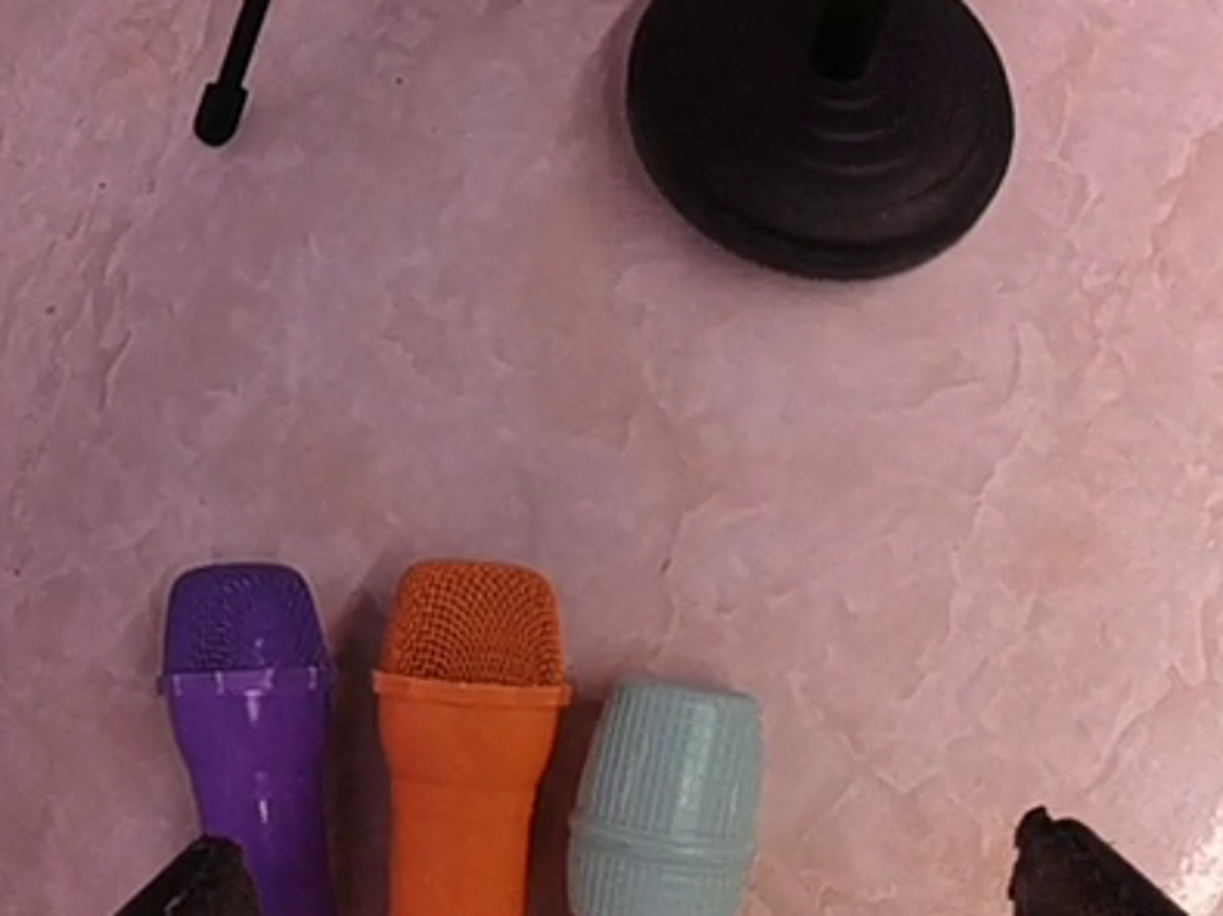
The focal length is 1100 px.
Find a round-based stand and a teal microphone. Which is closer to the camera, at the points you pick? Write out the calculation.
Round-based stand: at (811, 175), depth ≈ 28.9 cm
Teal microphone: at (665, 821), depth ≈ 23.3 cm
Compare the depths: 23.3 < 28.9
Closer to the camera: teal microphone
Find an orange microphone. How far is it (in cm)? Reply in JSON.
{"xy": [473, 666], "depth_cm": 24.8}
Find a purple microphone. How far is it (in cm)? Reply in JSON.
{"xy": [243, 681], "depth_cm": 25.6}
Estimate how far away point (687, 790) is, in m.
0.24
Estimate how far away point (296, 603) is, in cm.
27.8
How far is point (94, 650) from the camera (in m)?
0.32
